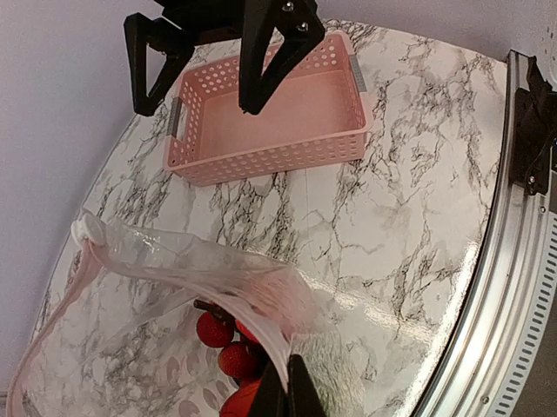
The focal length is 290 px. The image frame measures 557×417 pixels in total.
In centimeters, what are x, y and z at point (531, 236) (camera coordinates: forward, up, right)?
(30.9, -3.1, 34.5)

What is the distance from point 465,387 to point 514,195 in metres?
0.271

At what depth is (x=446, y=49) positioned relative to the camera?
44.4cm

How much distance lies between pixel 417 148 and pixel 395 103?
0.090m

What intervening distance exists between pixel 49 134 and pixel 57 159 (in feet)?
0.190

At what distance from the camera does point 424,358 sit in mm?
304

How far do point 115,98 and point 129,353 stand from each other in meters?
0.520

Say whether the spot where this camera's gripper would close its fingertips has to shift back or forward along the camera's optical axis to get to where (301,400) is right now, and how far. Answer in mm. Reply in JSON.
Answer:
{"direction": "back", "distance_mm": 28}

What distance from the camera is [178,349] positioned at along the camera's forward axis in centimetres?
38.6

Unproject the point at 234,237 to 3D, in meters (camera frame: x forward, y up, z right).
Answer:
(0.422, -0.034, -0.072)

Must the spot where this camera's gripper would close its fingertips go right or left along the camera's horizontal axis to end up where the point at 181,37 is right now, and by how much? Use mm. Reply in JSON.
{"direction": "left", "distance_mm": 85}

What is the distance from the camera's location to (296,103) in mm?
471

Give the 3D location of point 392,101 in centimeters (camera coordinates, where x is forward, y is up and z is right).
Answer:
(43.3, 18.4, 17.7)

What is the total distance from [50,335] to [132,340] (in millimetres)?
272

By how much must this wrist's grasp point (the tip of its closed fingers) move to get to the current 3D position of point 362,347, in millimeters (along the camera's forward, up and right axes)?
(236, -112, 96)

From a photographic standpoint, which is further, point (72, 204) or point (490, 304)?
point (72, 204)

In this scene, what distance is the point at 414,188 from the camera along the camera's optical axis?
377 mm

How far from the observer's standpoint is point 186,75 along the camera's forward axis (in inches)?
18.17

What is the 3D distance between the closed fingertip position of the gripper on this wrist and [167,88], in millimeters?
212

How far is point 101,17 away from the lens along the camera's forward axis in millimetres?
423

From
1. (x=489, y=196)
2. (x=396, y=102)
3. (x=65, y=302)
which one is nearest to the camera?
(x=489, y=196)

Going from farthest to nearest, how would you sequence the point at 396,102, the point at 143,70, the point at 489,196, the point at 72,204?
the point at 72,204, the point at 396,102, the point at 489,196, the point at 143,70

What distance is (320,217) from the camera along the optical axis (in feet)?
1.309

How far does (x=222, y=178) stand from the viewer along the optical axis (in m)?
0.437

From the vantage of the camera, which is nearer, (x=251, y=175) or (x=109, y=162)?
(x=251, y=175)

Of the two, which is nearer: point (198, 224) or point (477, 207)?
point (477, 207)

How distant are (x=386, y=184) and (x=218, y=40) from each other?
28.7 cm
